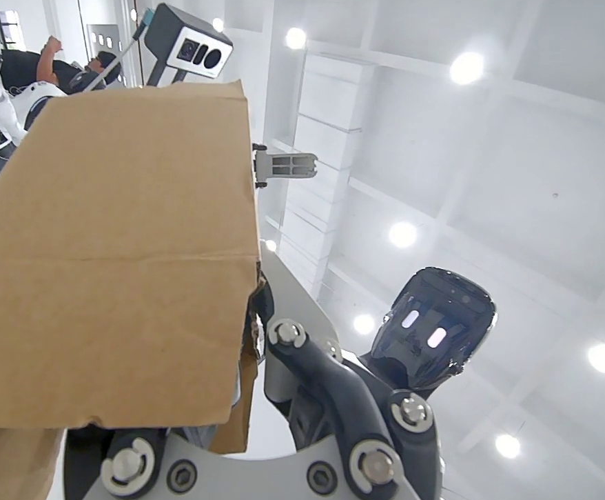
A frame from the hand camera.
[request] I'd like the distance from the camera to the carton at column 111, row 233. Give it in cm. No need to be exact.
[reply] 8 cm
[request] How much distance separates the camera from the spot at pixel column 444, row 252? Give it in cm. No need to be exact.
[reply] 525 cm
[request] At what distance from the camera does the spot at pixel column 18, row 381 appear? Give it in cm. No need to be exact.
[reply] 6 cm
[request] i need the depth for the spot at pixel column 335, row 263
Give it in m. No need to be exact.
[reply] 6.50 m
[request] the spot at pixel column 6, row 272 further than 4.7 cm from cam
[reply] Yes
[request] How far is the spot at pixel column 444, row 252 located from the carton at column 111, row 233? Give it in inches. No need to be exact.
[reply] 220 in
